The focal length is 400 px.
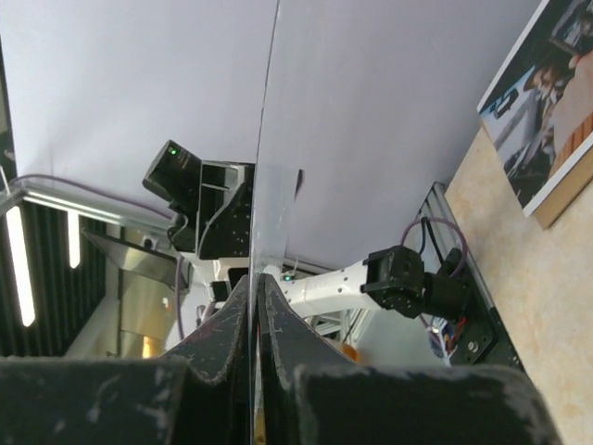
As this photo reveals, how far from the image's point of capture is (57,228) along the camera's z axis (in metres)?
3.534

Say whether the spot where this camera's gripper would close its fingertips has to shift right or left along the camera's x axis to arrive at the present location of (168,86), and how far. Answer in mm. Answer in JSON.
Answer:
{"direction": "left", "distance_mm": 239}

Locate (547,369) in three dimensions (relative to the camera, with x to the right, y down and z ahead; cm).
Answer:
(26.0, 15.3, 43.0)

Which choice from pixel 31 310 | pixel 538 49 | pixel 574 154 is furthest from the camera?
pixel 31 310

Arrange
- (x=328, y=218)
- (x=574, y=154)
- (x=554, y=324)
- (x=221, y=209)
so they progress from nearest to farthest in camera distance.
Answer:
(x=221, y=209) < (x=554, y=324) < (x=574, y=154) < (x=328, y=218)

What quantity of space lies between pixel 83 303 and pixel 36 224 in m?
1.119

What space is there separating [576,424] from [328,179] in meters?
0.585

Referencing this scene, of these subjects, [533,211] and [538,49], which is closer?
[533,211]

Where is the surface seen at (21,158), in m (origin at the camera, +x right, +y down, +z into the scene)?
(-0.640, -0.148, 0.885)

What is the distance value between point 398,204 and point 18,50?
837 mm

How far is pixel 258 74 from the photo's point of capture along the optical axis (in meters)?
0.749

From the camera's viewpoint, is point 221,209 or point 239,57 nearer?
point 221,209

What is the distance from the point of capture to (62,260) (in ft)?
11.961

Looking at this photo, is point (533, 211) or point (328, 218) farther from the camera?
point (328, 218)

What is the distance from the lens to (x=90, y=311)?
402.7 centimetres

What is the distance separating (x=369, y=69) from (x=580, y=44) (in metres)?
0.315

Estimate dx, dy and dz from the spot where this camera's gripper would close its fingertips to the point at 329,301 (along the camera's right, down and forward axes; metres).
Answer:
(0.064, 0.101, 0.475)

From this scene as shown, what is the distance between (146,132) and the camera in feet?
2.714

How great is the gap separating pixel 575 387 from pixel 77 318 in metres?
4.439

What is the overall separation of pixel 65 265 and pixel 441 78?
3897mm

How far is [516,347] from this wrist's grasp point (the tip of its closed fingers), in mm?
449

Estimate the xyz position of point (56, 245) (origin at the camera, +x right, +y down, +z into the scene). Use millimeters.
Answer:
(-2243, 212, 3569)

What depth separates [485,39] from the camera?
2.274 feet

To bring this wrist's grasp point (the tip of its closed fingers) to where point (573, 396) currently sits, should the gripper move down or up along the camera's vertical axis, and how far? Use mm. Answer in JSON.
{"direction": "down", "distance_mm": 143}

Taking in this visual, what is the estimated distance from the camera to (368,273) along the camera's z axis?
588mm

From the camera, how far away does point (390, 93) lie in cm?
75.3

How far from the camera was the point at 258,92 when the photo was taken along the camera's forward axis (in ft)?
2.516
